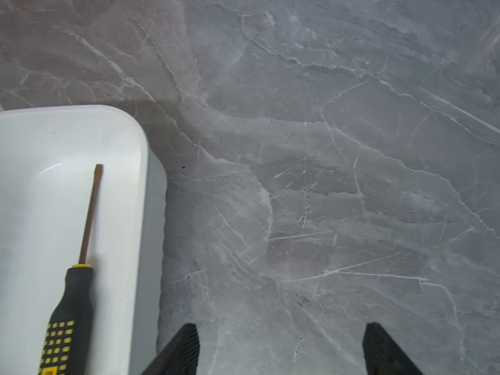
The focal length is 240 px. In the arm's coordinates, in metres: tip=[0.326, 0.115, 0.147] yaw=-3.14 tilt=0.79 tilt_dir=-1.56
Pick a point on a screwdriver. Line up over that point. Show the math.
Screwdriver: at (69, 327)
Going straight down, the gripper lands at: (285, 306)
Offset right in the picture ≈ -0.171 m
Offset up in the picture ≈ -0.012 m
Picture right, in the arm's axes = (cos(yaw), sin(yaw)) = (cos(-3.14), sin(-3.14)) = (-1.000, -0.002)
Picture up, in the arm's axes = (-sin(yaw), cos(yaw)) = (0.002, -1.000)
Move = offset right * picture right + offset up * picture up = -0.171 * (-1.000, -0.002) + (-0.012) * (0.002, -1.000) = (0.171, 0.012) m
New position = tip + move = (0.326, 0.115) + (0.171, 0.012) = (0.497, 0.127) m
Length of the move = sqrt(0.171^2 + 0.012^2) = 0.171 m
Lined up before moving (within 0.02 m)? 0.171 >= 0.02, so no
